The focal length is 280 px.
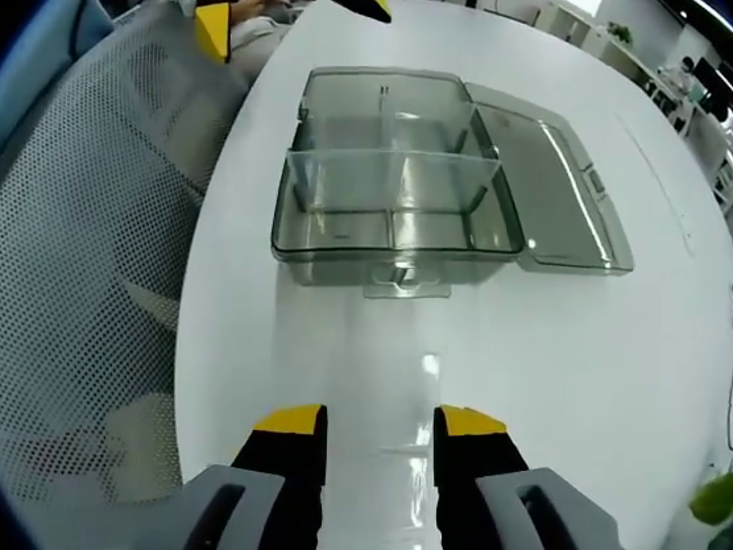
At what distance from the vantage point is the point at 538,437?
0.123 m

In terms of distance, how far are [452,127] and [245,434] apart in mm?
254

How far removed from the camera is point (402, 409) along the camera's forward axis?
5.21 inches

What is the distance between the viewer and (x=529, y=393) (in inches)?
5.26

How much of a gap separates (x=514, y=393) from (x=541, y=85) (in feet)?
1.322

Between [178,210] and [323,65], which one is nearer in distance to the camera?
[178,210]

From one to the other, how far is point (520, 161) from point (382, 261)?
0.132 m

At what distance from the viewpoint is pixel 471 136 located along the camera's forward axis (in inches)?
6.46

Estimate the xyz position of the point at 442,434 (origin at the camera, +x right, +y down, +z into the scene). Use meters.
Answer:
(0.025, 0.053, 0.079)

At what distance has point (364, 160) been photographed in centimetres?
13.2

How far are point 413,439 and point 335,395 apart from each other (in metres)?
0.048

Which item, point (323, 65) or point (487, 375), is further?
point (323, 65)

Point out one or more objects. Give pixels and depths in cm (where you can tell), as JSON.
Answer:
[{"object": "mesh chair", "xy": [88, 289]}, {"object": "box", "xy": [398, 206], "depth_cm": 17.4}]

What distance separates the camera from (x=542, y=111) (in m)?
0.187

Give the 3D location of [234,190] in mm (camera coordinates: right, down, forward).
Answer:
(-98, -62, 182)

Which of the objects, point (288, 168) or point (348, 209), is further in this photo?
point (348, 209)

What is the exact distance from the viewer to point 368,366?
5.55 inches

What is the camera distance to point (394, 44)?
283 mm
